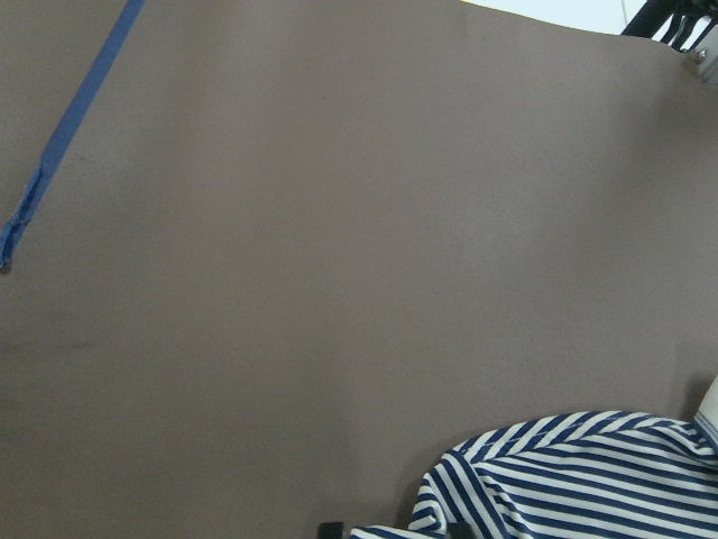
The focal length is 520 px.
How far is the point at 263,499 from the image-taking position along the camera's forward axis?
20.1 cm

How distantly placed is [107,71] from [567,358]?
28.4 cm

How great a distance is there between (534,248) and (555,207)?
33 millimetres

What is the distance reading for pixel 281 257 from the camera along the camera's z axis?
250 millimetres

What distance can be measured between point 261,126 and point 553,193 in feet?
0.546

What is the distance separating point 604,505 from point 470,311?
0.323 feet

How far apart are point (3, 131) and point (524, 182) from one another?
273mm

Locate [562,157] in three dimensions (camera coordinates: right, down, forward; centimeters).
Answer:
(12.0, -6.8, 30.8)

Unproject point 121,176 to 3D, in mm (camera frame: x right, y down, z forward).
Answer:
(-117, -47, 257)

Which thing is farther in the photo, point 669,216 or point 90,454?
point 669,216

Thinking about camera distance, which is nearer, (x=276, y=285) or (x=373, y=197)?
(x=276, y=285)

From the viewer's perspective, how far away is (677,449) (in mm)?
231

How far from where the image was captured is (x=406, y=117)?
30.3cm

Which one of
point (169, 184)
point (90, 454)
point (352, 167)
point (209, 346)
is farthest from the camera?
point (352, 167)

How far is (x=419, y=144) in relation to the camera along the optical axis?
0.970 feet

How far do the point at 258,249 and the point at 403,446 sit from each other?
0.111 meters

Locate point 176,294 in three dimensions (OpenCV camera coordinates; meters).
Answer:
(-0.082, 0.010, 0.233)

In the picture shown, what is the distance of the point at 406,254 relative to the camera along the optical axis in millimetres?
261

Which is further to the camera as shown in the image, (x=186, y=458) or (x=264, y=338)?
(x=264, y=338)

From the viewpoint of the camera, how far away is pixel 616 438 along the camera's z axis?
8.92 inches

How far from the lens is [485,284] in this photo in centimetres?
26.0

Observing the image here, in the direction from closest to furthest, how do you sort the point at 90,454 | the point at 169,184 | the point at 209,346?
the point at 90,454 < the point at 209,346 < the point at 169,184

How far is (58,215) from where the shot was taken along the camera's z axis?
24.2 centimetres
